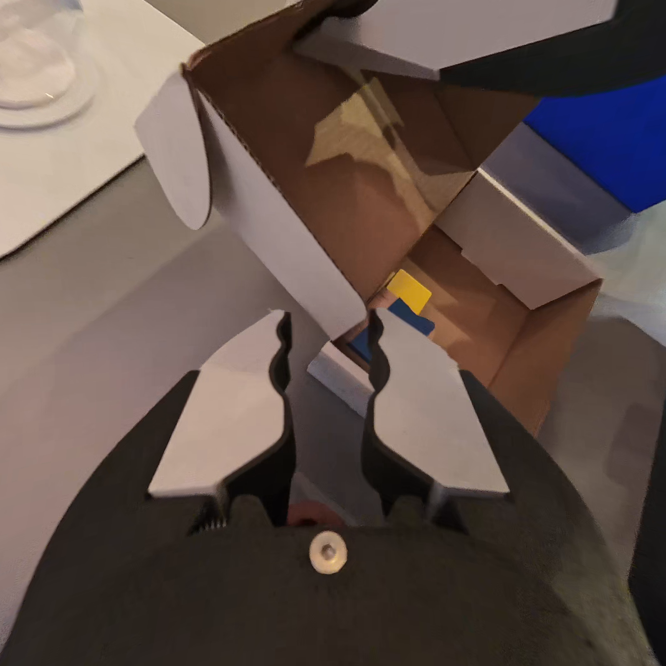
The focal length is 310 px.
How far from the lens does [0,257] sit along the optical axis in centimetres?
16.0

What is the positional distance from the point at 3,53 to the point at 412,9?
0.252 m

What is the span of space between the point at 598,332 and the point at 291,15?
294mm

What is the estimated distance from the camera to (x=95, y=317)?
0.543ft

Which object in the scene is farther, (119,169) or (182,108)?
(119,169)

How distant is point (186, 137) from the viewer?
0.080m

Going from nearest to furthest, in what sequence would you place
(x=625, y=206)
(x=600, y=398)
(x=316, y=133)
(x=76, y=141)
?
1. (x=316, y=133)
2. (x=76, y=141)
3. (x=600, y=398)
4. (x=625, y=206)

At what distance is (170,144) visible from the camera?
3.36 inches

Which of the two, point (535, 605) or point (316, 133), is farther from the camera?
point (316, 133)

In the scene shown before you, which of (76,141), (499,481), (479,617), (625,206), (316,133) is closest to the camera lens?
(479,617)

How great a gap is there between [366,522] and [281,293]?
0.141 meters

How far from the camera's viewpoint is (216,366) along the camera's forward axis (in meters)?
0.093

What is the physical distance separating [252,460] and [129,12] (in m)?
0.335

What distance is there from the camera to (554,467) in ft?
0.215

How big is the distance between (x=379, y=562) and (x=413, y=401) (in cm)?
4.1

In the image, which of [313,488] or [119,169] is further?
[119,169]

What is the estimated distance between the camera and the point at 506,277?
229 millimetres

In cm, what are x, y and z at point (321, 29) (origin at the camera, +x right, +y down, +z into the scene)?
(-0.4, -10.1, 10.6)

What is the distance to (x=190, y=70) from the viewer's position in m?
0.070

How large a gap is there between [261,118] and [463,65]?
7.0 centimetres

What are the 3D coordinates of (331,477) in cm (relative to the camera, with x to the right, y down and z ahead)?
(-0.1, 8.1, 17.0)

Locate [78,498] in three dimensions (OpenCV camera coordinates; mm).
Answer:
(-50, 32, 59)

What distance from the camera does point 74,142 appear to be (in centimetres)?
18.9
